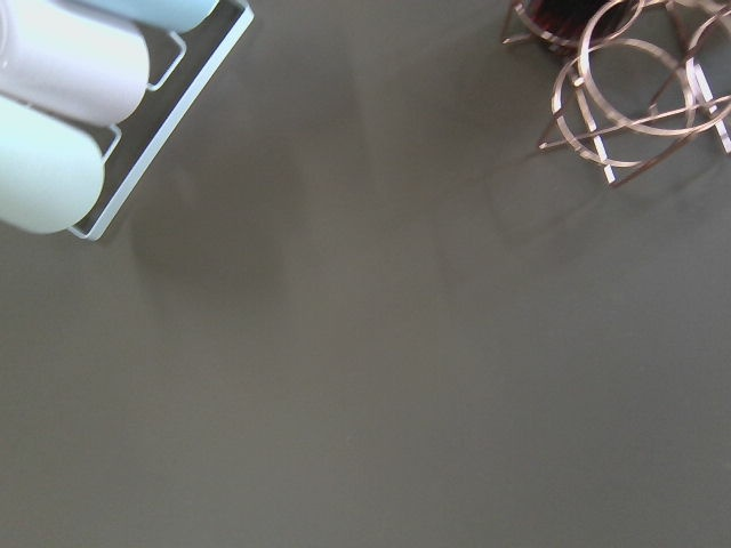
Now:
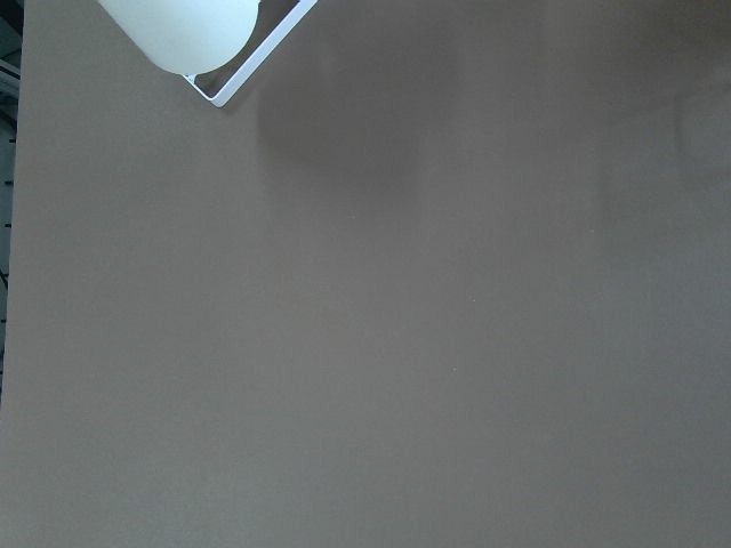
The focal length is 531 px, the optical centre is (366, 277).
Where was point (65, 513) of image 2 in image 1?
out of view
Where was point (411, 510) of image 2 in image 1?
out of view
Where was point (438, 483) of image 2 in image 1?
out of view
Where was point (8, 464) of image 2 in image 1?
out of view
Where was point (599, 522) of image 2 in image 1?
out of view
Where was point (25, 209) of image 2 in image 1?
out of view
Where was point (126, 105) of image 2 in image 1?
out of view
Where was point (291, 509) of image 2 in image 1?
out of view
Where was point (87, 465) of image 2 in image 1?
out of view
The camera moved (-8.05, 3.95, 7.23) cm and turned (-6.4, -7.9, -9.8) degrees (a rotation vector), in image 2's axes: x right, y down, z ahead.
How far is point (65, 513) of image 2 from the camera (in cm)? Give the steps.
Same point in image 1: out of view, so can't triangulate
Estimated depth ≈ 38.9 cm
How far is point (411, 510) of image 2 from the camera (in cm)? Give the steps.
Same point in image 1: out of view, so can't triangulate
Estimated depth ≈ 35.0 cm
